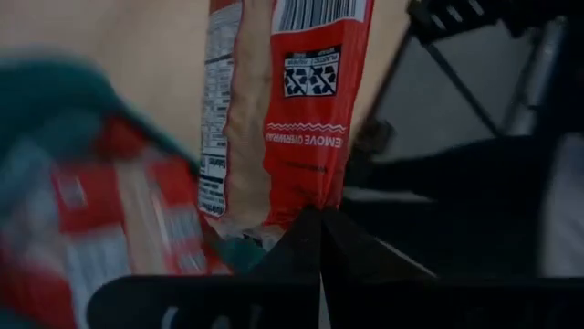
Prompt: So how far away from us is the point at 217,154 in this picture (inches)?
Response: The estimated depth of the point at 217,154 from the camera is 5.5 inches.

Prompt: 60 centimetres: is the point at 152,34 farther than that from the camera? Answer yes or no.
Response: No.

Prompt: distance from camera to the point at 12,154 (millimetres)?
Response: From the lens, the point at 12,154 is about 246 millimetres away.

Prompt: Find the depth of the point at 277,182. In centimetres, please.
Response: Relative to the camera, the point at 277,182 sits at a depth of 11.9 centimetres.

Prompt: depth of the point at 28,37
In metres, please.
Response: Looking through the camera, the point at 28,37 is about 0.260 metres away.

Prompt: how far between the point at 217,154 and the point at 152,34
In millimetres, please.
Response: The distance of the point at 217,154 from the point at 152,34 is about 243 millimetres.

